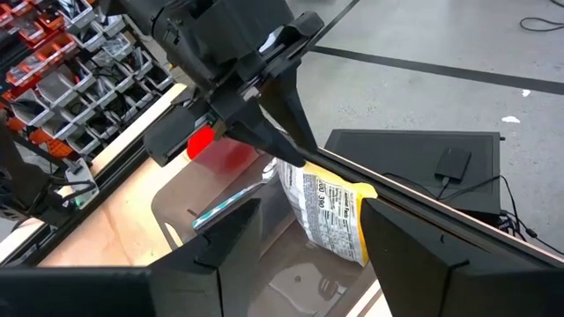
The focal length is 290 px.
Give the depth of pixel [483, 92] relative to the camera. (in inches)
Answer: 53.3 inches
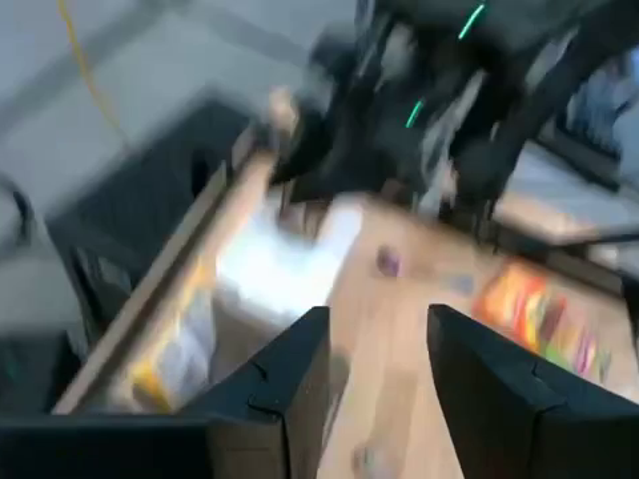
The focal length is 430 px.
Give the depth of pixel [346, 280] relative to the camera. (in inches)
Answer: 25.0 inches
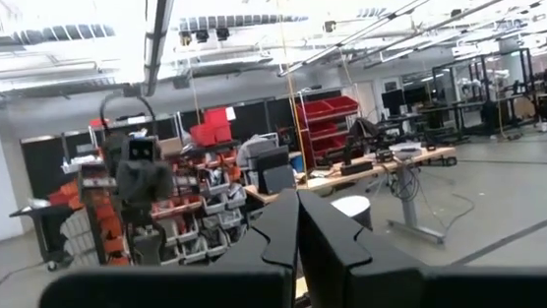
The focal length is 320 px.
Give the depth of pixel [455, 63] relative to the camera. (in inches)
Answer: 224.0 inches
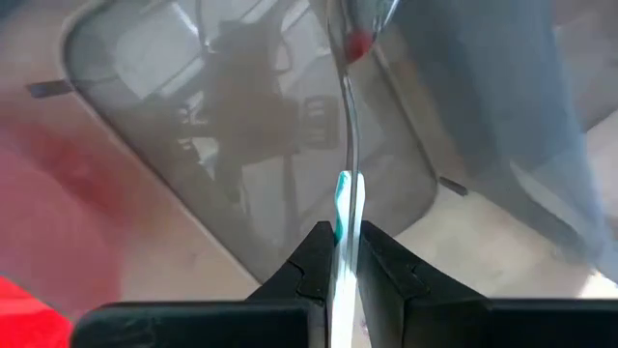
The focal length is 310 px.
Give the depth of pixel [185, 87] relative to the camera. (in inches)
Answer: 5.4 inches
